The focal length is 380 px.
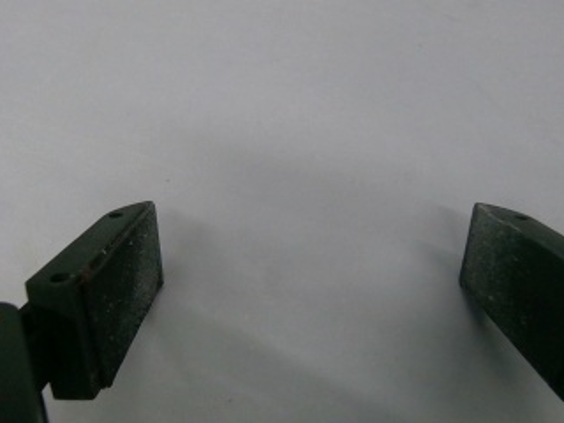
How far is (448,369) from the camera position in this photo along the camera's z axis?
0.422 feet

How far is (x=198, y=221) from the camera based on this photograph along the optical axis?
0.148 m

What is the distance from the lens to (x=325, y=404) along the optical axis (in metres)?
0.124

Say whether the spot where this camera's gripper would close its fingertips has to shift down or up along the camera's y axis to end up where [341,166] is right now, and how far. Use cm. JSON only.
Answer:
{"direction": "up", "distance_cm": 2.5}

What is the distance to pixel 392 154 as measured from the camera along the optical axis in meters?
0.160

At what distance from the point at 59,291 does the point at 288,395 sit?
0.279 ft

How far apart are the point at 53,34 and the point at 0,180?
77mm

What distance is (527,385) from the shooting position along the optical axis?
0.408 feet

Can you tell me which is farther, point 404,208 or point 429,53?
point 429,53

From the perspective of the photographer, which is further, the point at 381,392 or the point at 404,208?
the point at 404,208

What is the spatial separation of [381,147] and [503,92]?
0.065 m

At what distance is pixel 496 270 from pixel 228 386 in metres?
0.089

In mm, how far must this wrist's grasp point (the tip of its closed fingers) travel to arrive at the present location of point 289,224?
36

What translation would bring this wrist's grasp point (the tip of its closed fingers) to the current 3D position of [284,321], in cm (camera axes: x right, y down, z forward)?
(-0.7, 3.2, 2.2)

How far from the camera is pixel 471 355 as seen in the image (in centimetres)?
13.0

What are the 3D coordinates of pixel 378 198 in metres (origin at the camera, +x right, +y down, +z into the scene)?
(0.038, -0.005, 0.153)

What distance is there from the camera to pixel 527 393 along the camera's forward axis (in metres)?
0.124

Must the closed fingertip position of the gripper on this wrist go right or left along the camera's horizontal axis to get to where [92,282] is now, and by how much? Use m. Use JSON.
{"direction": "left", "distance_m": 0.044}

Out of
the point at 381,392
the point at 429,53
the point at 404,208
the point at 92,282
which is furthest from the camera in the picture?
the point at 429,53

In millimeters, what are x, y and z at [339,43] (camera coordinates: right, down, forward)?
(27, -79, 180)

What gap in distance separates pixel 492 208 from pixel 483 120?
83mm

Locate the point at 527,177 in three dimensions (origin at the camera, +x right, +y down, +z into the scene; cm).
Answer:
(10.1, -1.4, 15.7)

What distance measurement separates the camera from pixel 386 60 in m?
0.177

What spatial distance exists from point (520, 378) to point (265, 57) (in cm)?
16.1

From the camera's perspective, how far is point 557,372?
0.246 feet

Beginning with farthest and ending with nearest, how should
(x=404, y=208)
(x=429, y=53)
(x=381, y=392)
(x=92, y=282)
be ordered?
(x=429, y=53) > (x=404, y=208) > (x=381, y=392) > (x=92, y=282)
